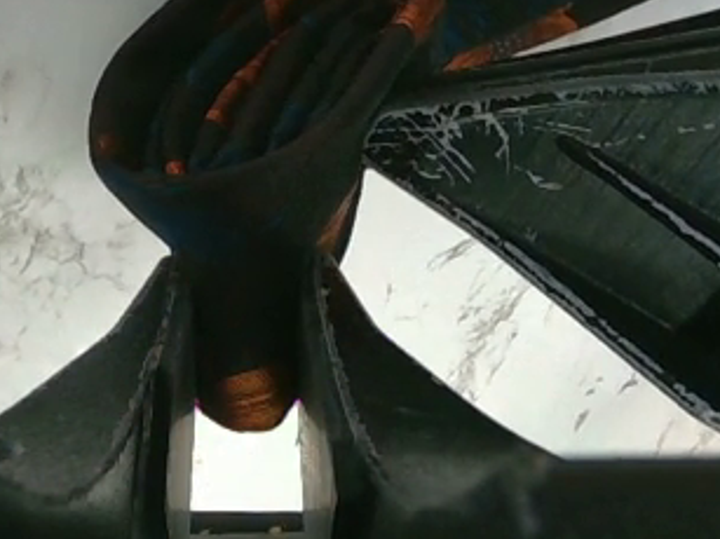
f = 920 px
Which sits further from the lens, the spot at pixel (80, 19) or the spot at pixel (627, 378)? Answer: the spot at pixel (627, 378)
At what distance from the camera does the spot at pixel (599, 31) appear? Answer: approximately 8.8 in
How far is the spot at pixel (80, 19) from the spot at pixel (343, 83)? Answer: approximately 2.0 in
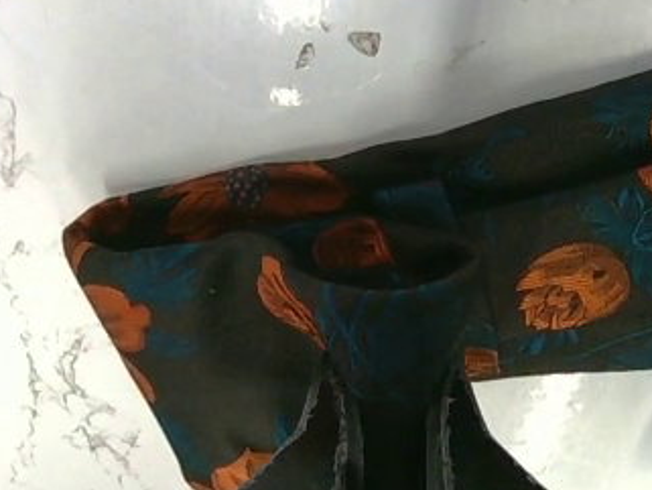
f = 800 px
Which sits further from the lens, the spot at pixel (116, 440) or the spot at pixel (281, 411)? Answer: the spot at pixel (116, 440)
At what distance from the camera does the spot at pixel (45, 202) appear? Answer: approximately 7.1 in
How far is the spot at pixel (376, 167) from the spot at pixel (297, 251)? Answer: approximately 0.9 in
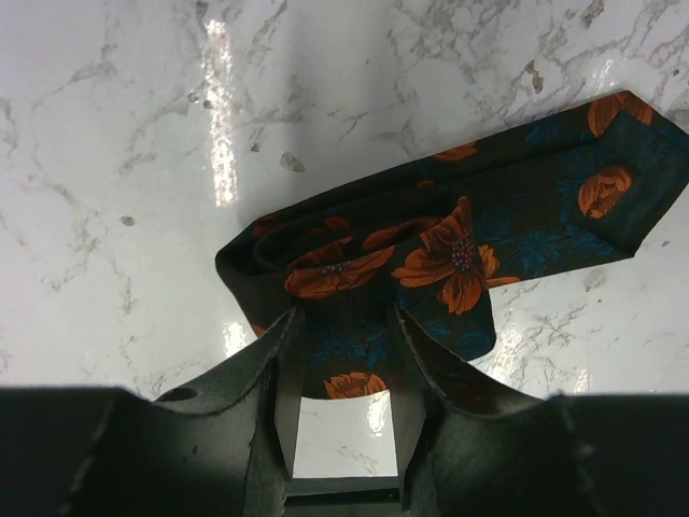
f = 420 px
Which sits further from the lens, the spot at pixel (247, 441) or the spot at pixel (593, 153)? Answer: the spot at pixel (593, 153)
At what distance from the camera does the spot at pixel (539, 315) appear? Answer: approximately 9.0 in
How far is the spot at pixel (322, 241) from the spot at pixel (341, 110)? Answer: approximately 2.0 in
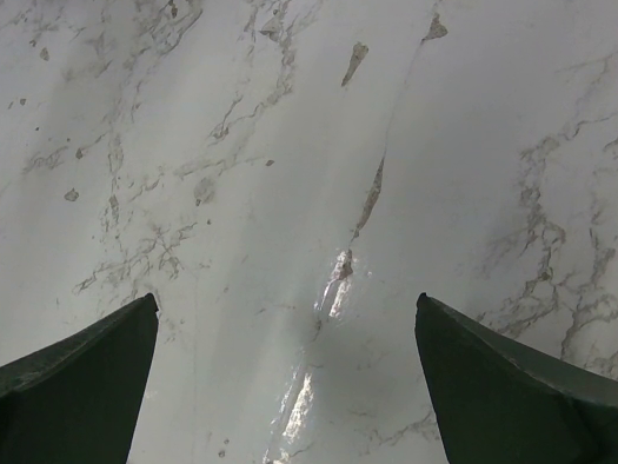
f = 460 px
Which sits further from the lens, the spot at pixel (553, 375) or the spot at pixel (385, 126)? Answer: the spot at pixel (385, 126)
At what distance from the camera does the spot at pixel (596, 225) appear? Answer: approximately 6.5 in
How far is the spot at pixel (617, 286) from the spot at pixel (596, 225)? Answer: approximately 0.9 in
